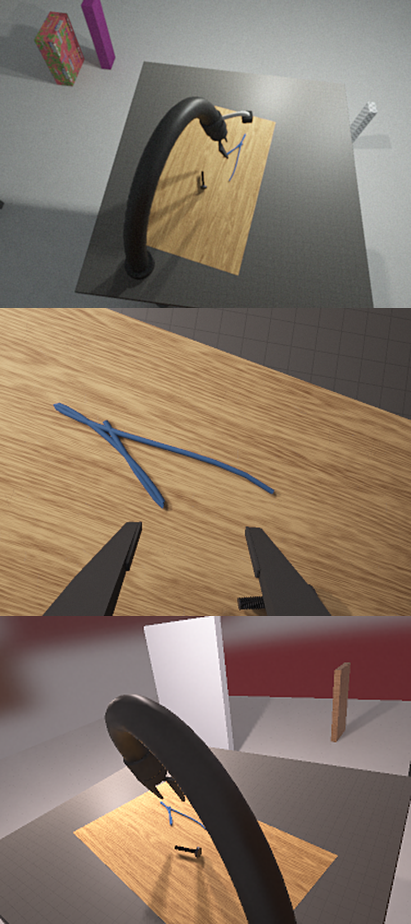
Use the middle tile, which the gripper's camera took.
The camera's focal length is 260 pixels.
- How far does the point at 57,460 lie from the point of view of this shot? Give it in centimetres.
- 22.8 centimetres
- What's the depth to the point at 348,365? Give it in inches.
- 10.1 inches
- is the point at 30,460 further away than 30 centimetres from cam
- nope
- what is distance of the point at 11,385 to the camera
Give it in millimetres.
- 220 millimetres
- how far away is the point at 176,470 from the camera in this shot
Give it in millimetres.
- 241 millimetres
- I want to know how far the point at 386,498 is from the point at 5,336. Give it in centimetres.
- 38.5 centimetres
